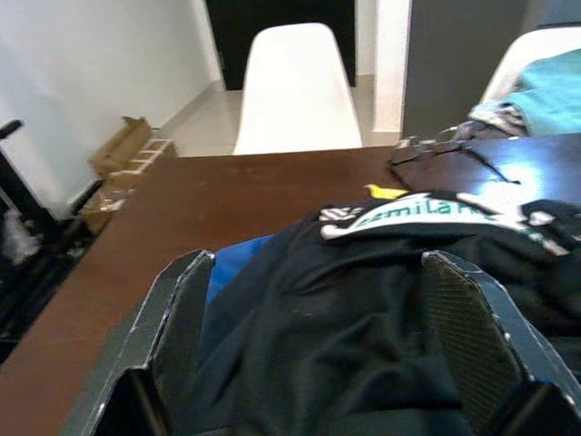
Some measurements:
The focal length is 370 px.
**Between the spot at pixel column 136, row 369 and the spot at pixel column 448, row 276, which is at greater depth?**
spot at pixel column 448, row 276

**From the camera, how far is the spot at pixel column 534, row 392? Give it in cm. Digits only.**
6.6

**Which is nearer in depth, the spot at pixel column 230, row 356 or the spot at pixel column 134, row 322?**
spot at pixel column 134, row 322

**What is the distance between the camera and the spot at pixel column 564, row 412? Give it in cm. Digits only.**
6.3

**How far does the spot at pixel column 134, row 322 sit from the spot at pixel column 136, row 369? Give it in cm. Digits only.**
1.1

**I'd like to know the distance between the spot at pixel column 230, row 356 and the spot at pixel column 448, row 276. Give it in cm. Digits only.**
14.2

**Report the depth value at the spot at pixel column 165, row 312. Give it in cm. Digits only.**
7.7

